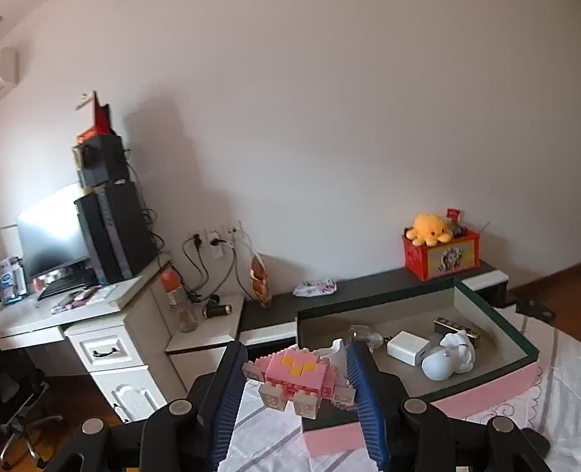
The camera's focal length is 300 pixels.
(1) Say the depth of the open box at column 518, row 341. I need it in cm.
Solution: 27.5 centimetres.
(2) how far away is the pink brick model at column 297, row 380 from the camera in this shot
I need it in cm.
Solution: 9.1 centimetres.
(3) the depth at the white charger at column 407, row 348? I need it in cm.
Solution: 36.0 centimetres.
